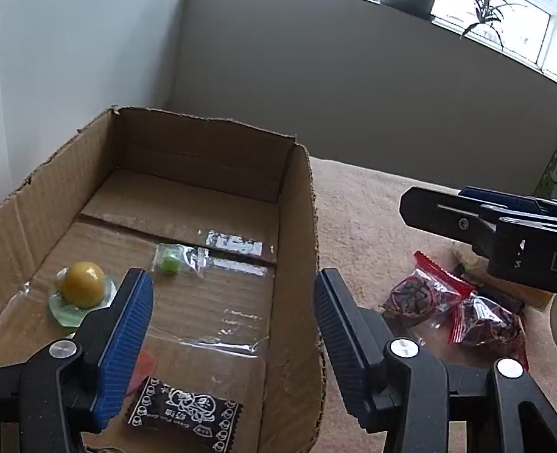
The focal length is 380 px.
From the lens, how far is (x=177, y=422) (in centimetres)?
15.0

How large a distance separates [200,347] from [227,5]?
2.396 feet

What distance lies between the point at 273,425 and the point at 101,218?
192 millimetres

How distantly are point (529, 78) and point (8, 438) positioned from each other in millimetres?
1154

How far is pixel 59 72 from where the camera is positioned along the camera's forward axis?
275 mm

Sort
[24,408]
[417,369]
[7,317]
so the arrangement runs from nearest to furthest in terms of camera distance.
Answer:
[24,408], [417,369], [7,317]

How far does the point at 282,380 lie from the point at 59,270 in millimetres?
154

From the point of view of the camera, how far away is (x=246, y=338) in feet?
0.70

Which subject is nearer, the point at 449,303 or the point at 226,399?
the point at 226,399

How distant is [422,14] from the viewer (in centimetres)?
72.2

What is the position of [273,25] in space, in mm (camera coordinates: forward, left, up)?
(723, 2, 428)

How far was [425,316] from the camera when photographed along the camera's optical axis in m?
0.24

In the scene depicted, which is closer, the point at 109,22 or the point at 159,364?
the point at 159,364

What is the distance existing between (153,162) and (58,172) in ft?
0.36

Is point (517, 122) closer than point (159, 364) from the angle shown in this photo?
No

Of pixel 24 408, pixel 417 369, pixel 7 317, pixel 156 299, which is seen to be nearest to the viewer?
pixel 24 408

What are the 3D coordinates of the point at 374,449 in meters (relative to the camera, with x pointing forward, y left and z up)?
(0.176, -0.055, -0.124)

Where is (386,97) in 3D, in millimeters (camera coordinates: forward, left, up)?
(825, -263, 296)

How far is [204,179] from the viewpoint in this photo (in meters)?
0.32

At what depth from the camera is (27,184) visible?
0.18 metres

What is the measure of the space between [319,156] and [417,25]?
40.2cm

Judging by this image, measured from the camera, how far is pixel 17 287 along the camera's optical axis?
0.18 meters

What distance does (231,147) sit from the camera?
0.31 m
